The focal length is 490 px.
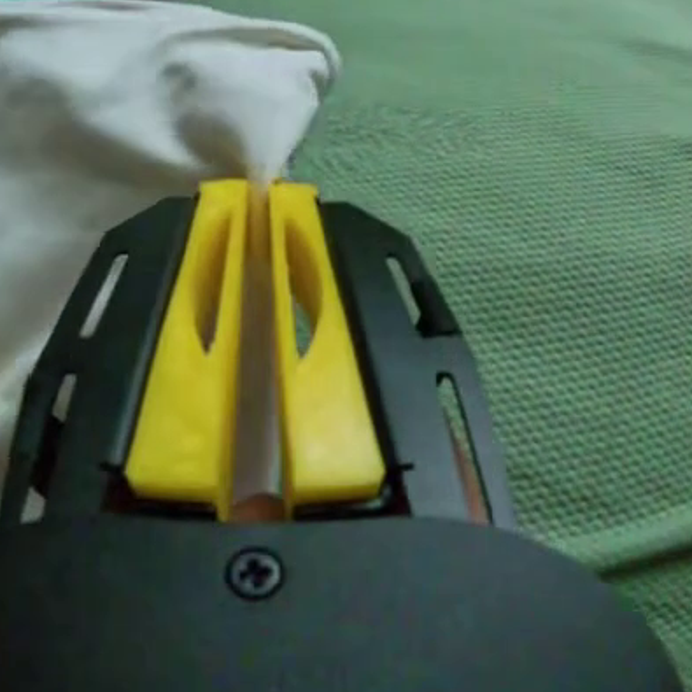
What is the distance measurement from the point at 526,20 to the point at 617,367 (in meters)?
0.384

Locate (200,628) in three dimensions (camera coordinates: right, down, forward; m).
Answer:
(-0.014, 0.032, 0.050)

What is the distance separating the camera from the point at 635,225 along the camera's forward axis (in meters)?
0.343

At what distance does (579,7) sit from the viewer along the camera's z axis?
44.4 centimetres

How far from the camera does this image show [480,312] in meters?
0.328

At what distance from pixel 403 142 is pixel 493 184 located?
84 millimetres

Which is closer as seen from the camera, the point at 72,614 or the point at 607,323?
the point at 72,614

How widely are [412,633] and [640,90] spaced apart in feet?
1.687

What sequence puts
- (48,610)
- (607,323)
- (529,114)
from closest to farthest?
(48,610)
(607,323)
(529,114)

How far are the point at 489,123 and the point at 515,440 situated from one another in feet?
0.857

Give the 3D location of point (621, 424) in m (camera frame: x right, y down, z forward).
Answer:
(0.174, 0.058, 0.295)

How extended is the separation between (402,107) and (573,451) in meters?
0.309

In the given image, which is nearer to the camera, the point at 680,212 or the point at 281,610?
the point at 281,610

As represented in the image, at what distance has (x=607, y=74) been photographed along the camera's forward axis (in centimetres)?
40.1

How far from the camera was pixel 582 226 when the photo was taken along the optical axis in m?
0.346

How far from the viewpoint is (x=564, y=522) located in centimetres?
28.0

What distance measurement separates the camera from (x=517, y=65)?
41.3cm

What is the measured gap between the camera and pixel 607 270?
0.333 metres

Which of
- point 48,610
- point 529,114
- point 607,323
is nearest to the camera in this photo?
point 48,610

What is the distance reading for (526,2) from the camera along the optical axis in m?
0.453

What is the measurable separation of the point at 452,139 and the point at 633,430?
10.30 inches

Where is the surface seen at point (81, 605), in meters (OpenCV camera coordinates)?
(-0.028, 0.031, 0.048)

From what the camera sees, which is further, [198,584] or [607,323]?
[607,323]
